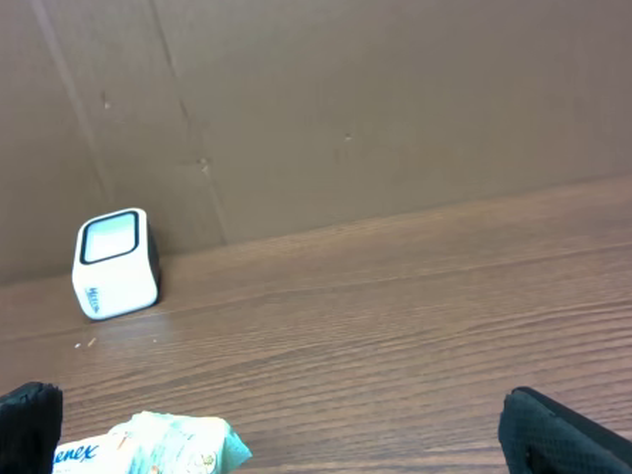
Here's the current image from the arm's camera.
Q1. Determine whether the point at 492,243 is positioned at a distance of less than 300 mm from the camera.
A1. No.

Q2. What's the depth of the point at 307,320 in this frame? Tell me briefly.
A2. The depth is 449 mm.

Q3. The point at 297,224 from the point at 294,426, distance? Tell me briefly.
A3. approx 343 mm

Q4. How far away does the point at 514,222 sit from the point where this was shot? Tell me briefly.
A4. It's about 546 mm away.

